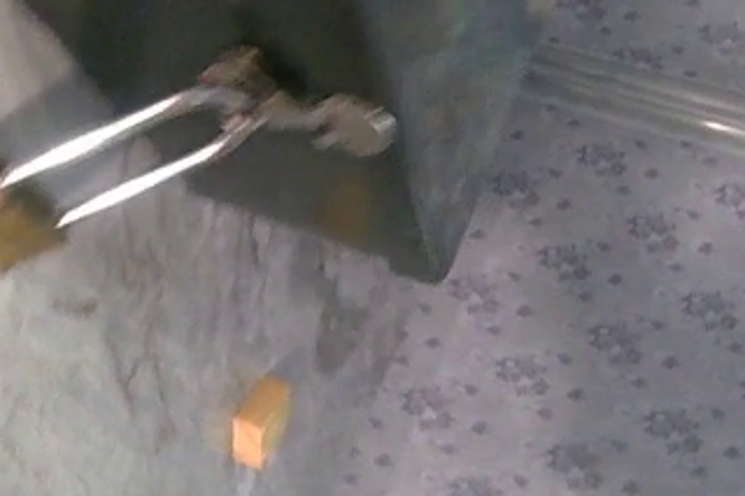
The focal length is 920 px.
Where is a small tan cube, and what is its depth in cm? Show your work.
Pixel: (264, 420)
Edge pixels: (240, 465), (278, 377)
Size in the image = √((278 - 240)² + (465 - 377)²) = 96 px
True size ≈ 4.4 cm
Depth = focal length · true size / size in the image = 920 · 4.4 / 96 = 42.2 cm
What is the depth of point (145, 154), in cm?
26.4
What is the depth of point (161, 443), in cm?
34.7
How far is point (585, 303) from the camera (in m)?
0.778
